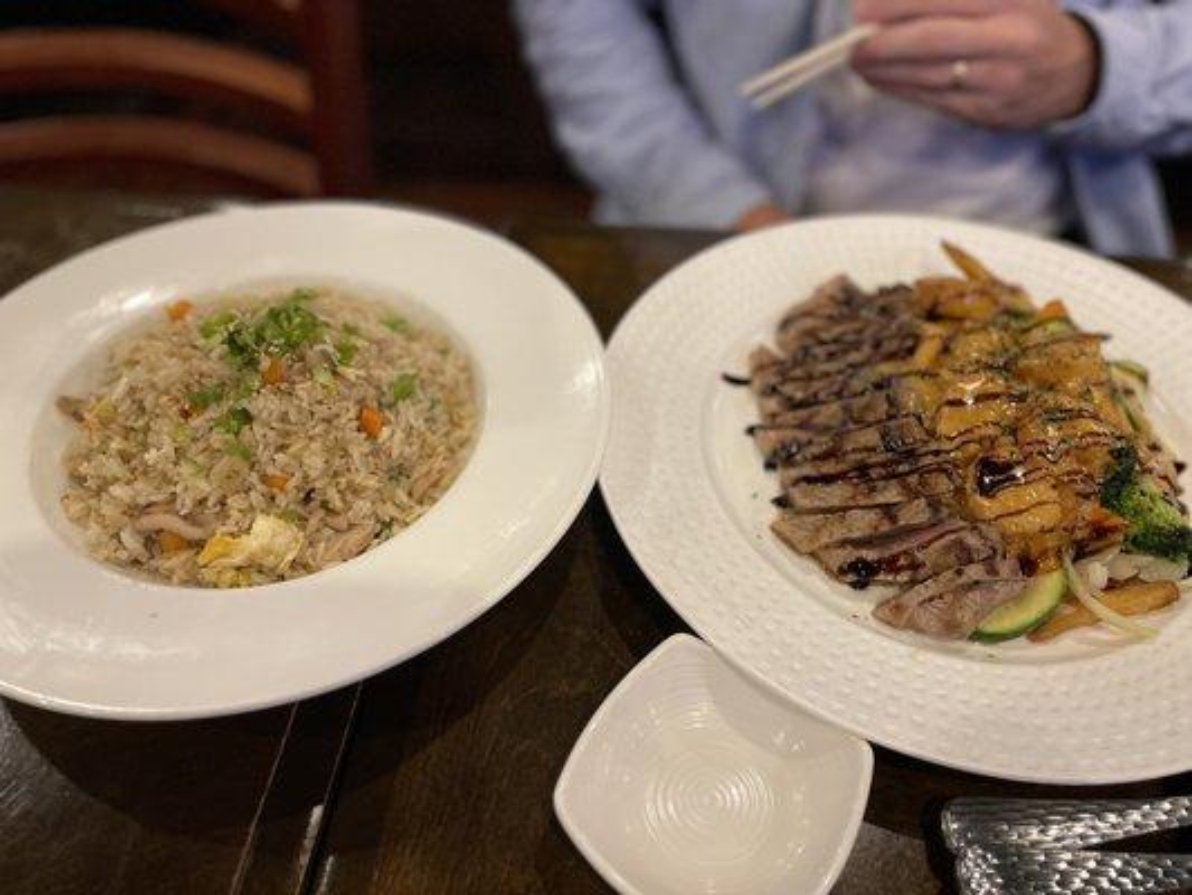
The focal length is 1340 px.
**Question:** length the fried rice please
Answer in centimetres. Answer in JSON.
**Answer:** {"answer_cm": 18.4}

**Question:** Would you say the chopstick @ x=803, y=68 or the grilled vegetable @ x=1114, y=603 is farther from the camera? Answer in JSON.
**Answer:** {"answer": "chopstick"}

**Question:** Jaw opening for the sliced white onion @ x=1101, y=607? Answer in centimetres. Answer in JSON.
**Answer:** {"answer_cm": 0.6}

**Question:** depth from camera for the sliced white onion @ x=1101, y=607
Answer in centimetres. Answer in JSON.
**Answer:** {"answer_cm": 57.8}

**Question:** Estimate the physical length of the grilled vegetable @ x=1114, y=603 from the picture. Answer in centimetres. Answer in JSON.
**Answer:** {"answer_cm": 6.7}

